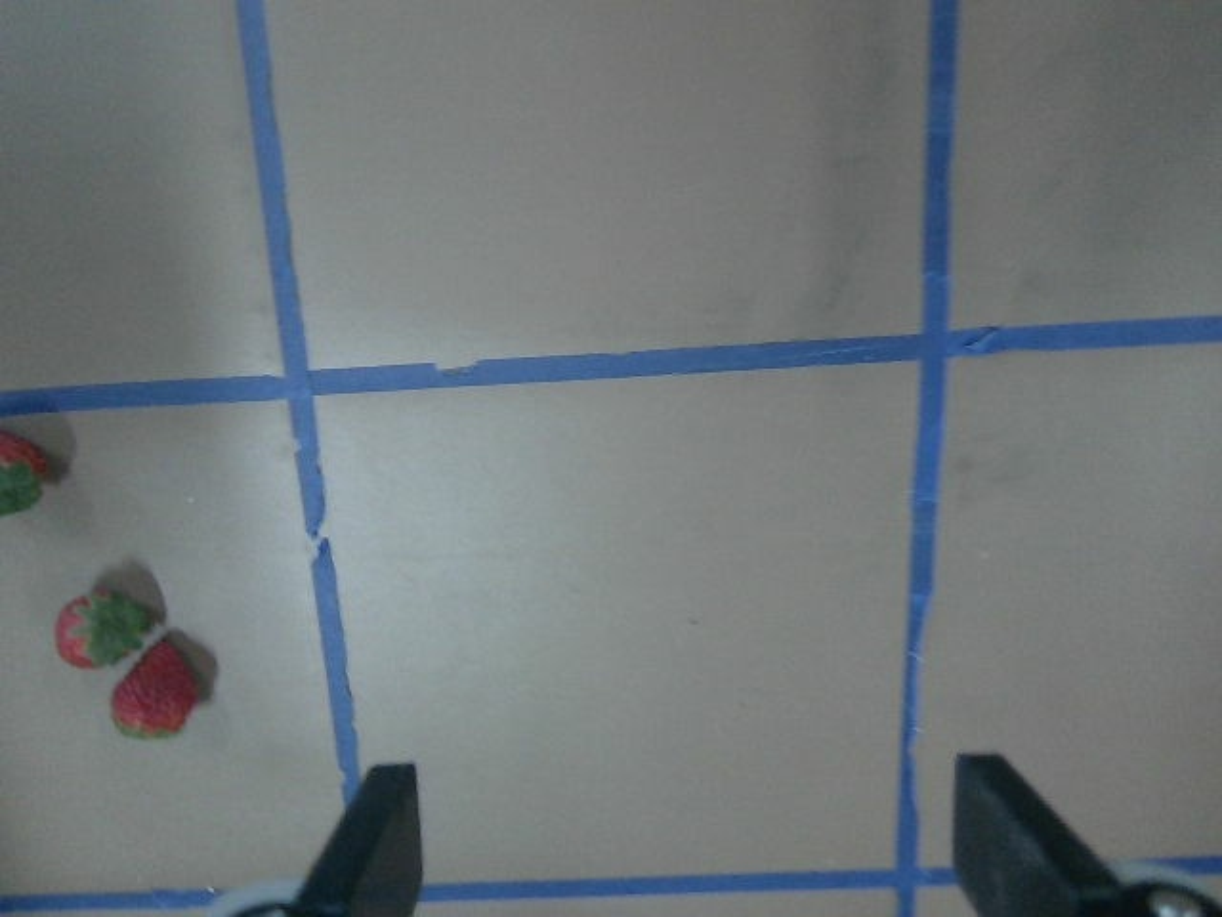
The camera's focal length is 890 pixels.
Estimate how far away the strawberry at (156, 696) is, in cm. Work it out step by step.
Real size ≈ 2.9 cm
Edge pixels: (130, 673), (184, 721)
Size in pixels = √((184 - 130)² + (721 - 673)²) = 72 px
Depth = focal length · real size / size in pixels = 890 · 2.9 / 72 = 35.8 cm
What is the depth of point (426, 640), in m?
0.374
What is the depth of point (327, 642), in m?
0.375
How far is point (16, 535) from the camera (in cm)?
36.7
